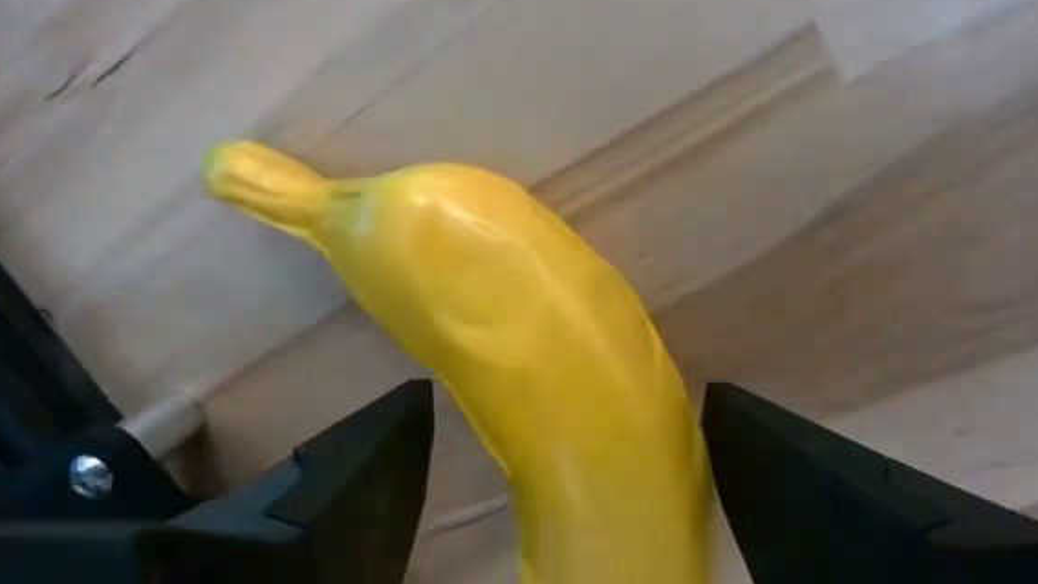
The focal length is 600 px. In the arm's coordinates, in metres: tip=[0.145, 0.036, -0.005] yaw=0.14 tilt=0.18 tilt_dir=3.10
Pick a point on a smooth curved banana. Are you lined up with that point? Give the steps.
Smooth curved banana: at (522, 368)
Where the gripper would land: (580, 410)
Error right in the image ≈ -0.008 m
Error up in the image ≈ 0.013 m
Image right, in the arm's axes = (cos(yaw), sin(yaw)) = (cos(0.14), sin(0.14)) = (0.990, 0.140)
Image up, in the arm's axes = (-sin(yaw), cos(yaw)) = (-0.140, 0.990)
Move = error right × image right + error up × image up = -0.008 × (0.990, 0.140) + 0.013 × (-0.140, 0.990) = (-0.010, 0.012) m
New position = tip + move = (0.145, 0.036) + (-0.010, 0.012) = (0.135, 0.048) m
Distance to move = √((-0.010)² + 0.012²) = 0.016 m
Lined up (within 0.02 m)? 0.016 < 0.02, so yes
